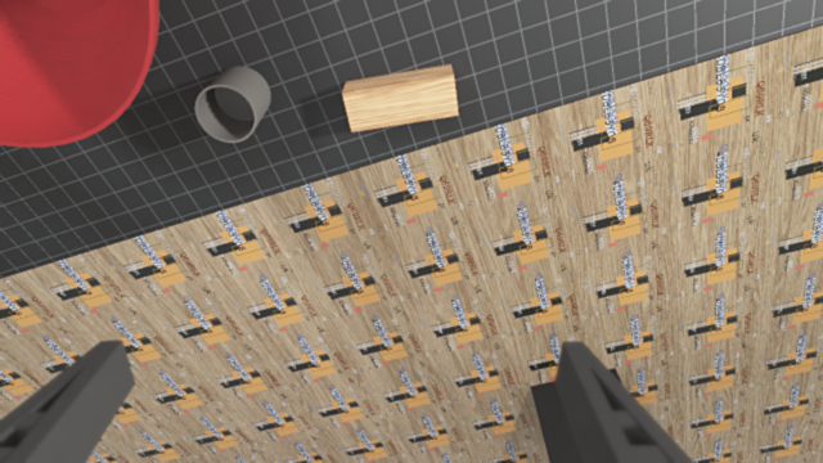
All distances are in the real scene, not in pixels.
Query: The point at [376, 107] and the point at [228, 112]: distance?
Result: 0.10 meters
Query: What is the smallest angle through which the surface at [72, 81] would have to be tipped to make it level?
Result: 55 deg
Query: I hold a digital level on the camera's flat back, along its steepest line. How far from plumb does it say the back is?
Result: 56 deg
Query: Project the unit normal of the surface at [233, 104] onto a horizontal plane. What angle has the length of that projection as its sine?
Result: 0 deg
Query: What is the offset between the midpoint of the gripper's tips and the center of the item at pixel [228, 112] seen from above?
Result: 0.10 meters
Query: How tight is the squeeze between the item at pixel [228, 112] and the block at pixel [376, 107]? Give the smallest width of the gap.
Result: 0.05 meters
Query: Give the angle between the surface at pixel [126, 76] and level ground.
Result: 61 deg
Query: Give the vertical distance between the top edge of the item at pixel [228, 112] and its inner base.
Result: 0.03 meters
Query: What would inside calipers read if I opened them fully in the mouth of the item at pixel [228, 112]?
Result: 0.03 meters
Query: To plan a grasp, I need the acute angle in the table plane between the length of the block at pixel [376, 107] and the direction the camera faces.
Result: 81 deg
